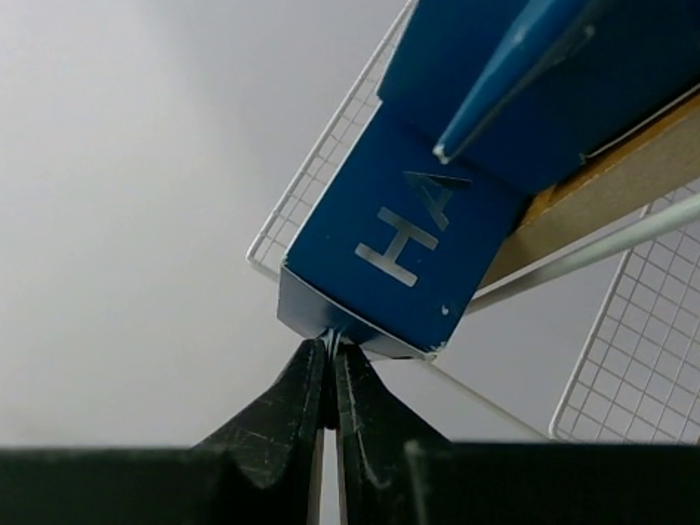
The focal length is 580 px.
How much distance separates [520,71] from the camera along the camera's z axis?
50mm

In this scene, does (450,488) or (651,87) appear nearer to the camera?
(450,488)

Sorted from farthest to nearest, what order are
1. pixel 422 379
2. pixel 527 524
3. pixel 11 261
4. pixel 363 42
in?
pixel 11 261 → pixel 422 379 → pixel 363 42 → pixel 527 524

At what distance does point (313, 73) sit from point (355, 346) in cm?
43.8

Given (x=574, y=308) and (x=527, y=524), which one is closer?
(x=527, y=524)

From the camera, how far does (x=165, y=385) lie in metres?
0.647

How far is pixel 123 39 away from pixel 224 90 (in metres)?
0.112

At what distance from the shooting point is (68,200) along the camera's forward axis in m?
0.606

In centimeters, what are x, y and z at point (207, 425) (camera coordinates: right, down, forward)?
(-16.1, 18.4, 65.1)

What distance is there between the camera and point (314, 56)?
52.3 cm

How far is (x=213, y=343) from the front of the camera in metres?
0.620

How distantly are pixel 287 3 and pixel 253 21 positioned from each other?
0.035 meters

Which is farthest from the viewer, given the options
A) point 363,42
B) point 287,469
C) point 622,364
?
point 363,42

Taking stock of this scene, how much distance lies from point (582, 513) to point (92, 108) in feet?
2.068

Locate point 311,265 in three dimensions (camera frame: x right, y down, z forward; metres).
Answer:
(-0.007, 0.001, 0.109)

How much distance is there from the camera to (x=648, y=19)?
0.062 metres

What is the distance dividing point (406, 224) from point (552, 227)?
2.6cm

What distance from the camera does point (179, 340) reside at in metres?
0.627

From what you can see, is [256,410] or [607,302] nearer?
[256,410]

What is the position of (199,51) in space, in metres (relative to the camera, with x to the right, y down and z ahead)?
(-0.142, -0.198, 0.543)

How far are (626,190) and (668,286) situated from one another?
25.5cm

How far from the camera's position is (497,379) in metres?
0.568

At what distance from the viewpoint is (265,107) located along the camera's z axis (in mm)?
544
